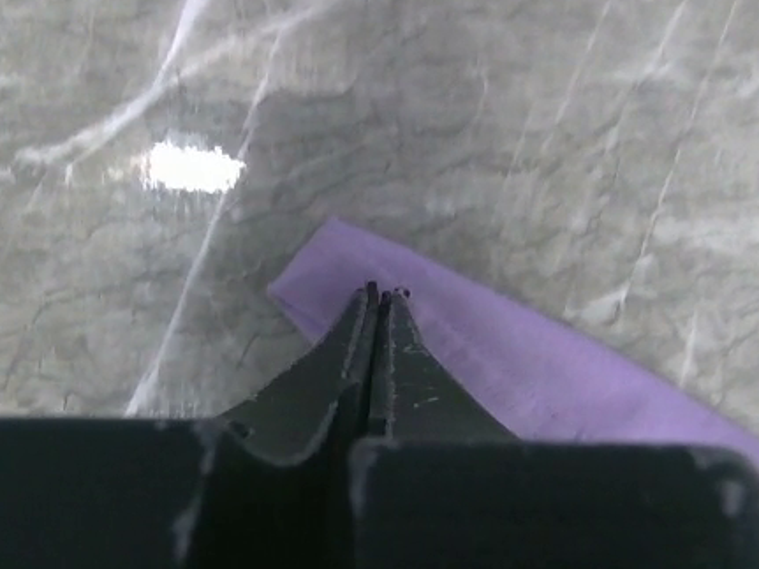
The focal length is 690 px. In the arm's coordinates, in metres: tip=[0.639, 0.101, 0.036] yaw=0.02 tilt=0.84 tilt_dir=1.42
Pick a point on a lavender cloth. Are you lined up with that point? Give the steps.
Lavender cloth: pixel (555, 386)
Spot straight below the gripper: (374, 296)
Error right in the picture ≈ 0.046 m
Error up in the picture ≈ -0.024 m
Picture right, in the arm's axes = (cos(yaw), sin(yaw)) = (cos(0.02), sin(0.02)) = (1.000, 0.020)
Picture up, in the arm's axes = (-sin(yaw), cos(yaw)) = (-0.020, 1.000)
Move = error right × picture right + error up × picture up = 0.046 × (1.000, 0.020) + (-0.024) × (-0.020, 1.000) = (0.046, -0.023) m
Goal = tip + move = (0.639, 0.101) + (0.046, -0.023) = (0.685, 0.078) m
Distance to move = √(0.046² + (-0.023)²) = 0.051 m
Lined up (within 0.02 m)? 0.051 ≥ 0.02, so no
